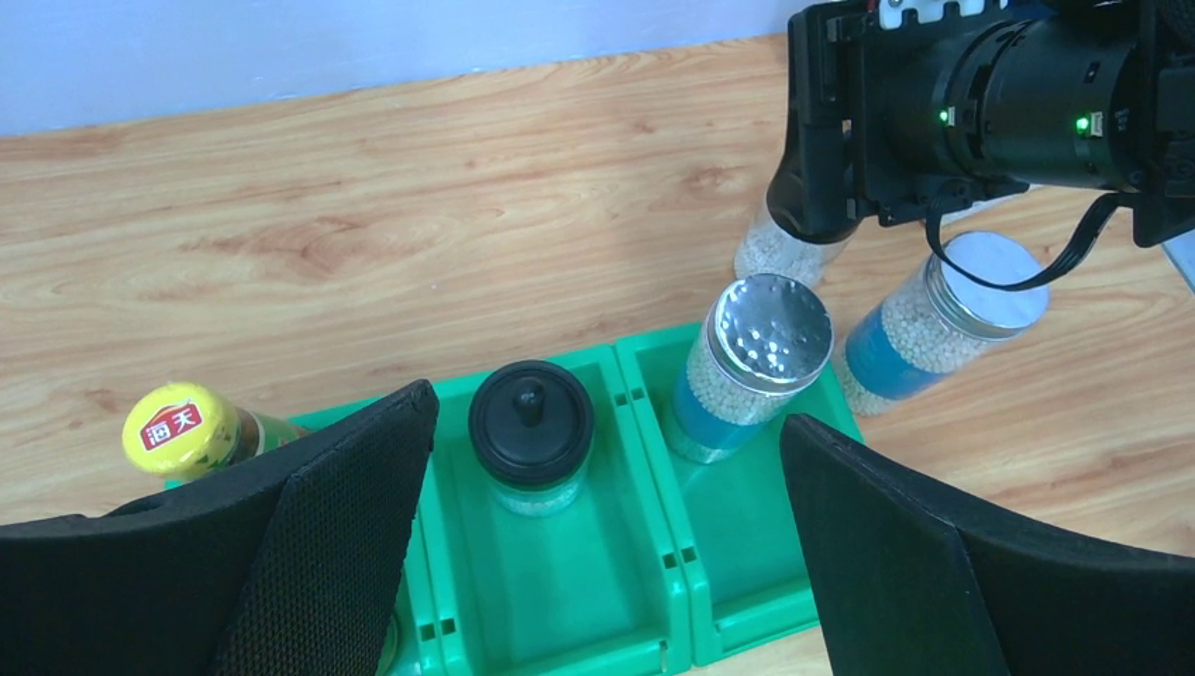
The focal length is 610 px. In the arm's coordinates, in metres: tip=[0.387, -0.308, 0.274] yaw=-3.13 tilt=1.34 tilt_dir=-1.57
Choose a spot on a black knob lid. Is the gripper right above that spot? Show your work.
Black knob lid: at (533, 407)
Where the gripper would land: (578, 557)
Error right in the image ≈ -0.025 m
Error up in the image ≈ 0.045 m
Image right, in the arm's axes = (cos(yaw), sin(yaw)) = (cos(-3.13), sin(-3.13)) = (-1.000, -0.012)
Image up, in the arm's axes = (-sin(yaw), cos(yaw)) = (0.012, -1.000)
Move = error right × image right + error up × image up = -0.025 × (-1.000, -0.012) + 0.045 × (0.012, -1.000) = (0.026, -0.045) m
Goal = tip + move = (0.387, -0.308) + (0.026, -0.045) = (0.413, -0.353) m
Distance to move = √(0.026² + (-0.045)²) = 0.052 m
Lined up (within 0.02 m)? 0.052 ≥ 0.02, so no
